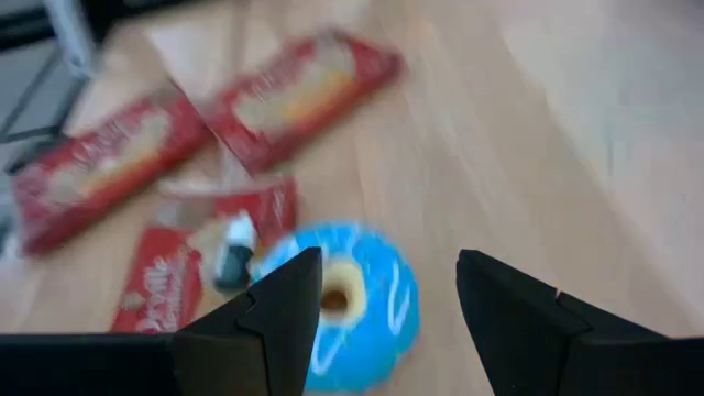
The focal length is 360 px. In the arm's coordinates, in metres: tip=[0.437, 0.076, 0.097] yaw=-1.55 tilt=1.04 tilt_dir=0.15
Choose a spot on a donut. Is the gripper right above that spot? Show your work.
Donut: pixel (370, 317)
Spot straight below the gripper: (408, 326)
Error right in the picture ≈ -0.016 m
Error up in the picture ≈ 0.002 m
Picture right, in the arm's axes = (cos(yaw), sin(yaw)) = (cos(-1.55), sin(-1.55)) = (0.021, -1.000)
Picture up, in the arm's axes = (-sin(yaw), cos(yaw)) = (1.000, 0.021)
Move = error right × picture right + error up × picture up = -0.016 × (0.021, -1.000) + 0.002 × (1.000, 0.021) = (0.002, 0.016) m
Goal = tip + move = (0.437, 0.076) + (0.002, 0.016) = (0.439, 0.092) m
Length of the move = √(0.002² + 0.016²) = 0.016 m
Lined up (within 0.02 m)? 0.016 < 0.02, so yes
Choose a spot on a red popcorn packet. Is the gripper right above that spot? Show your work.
Red popcorn packet: pixel (275, 109)
Spot straight below the gripper: (408, 326)
Error right in the picture ≈ -0.085 m
Error up in the picture ≈ 0.170 m
Picture right, in the arm's axes = (cos(yaw), sin(yaw)) = (cos(-1.55), sin(-1.55)) = (0.021, -1.000)
Picture up, in the arm's axes = (-sin(yaw), cos(yaw)) = (1.000, 0.021)
Move = error right × picture right + error up × picture up = -0.085 × (0.021, -1.000) + 0.170 × (1.000, 0.021) = (0.168, 0.089) m
Goal = tip + move = (0.437, 0.076) + (0.168, 0.089) = (0.605, 0.165) m
Length of the move = √(0.168² + 0.089²) = 0.190 m
Lined up (within 0.02 m)? 0.190 ≥ 0.02, so no
